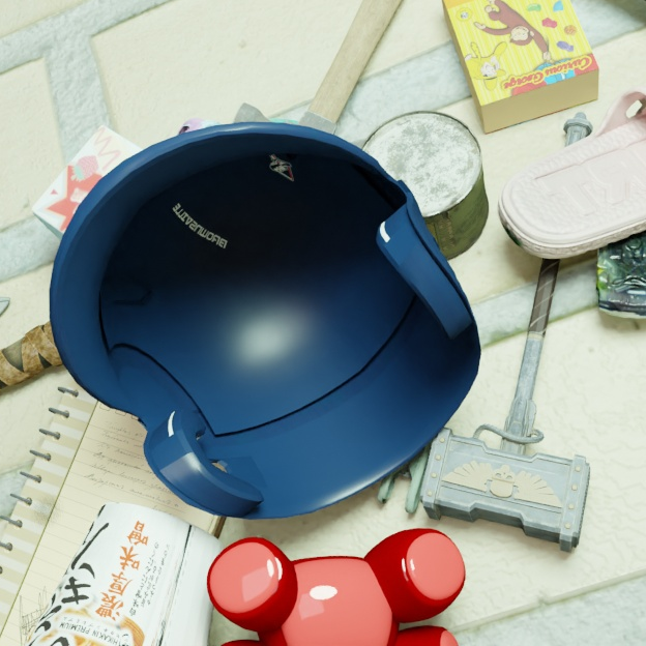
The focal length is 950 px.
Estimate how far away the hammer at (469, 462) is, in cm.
66.2
